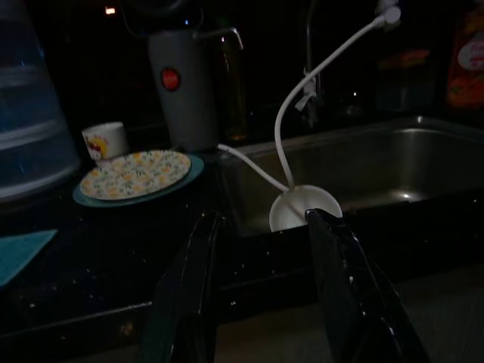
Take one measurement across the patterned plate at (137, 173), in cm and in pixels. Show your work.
Physical size ≈ 18.1 cm
Edge pixels: (80, 188), (189, 161)
Apparent size = sqrt((189 - 80)^2 + (188 - 161)^2) = 112 px
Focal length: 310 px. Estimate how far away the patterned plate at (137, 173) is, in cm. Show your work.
Distance = focal length * physical size / apparent size = 310 * 18.1 / 112 = 50.1 cm
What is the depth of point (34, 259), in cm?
34.6
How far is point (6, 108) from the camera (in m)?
0.52
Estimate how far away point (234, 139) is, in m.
0.71
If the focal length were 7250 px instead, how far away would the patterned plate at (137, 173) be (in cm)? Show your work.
Distance = focal length * physical size / apparent size = 7250 * 18.1 / 112 = 1171.7 cm
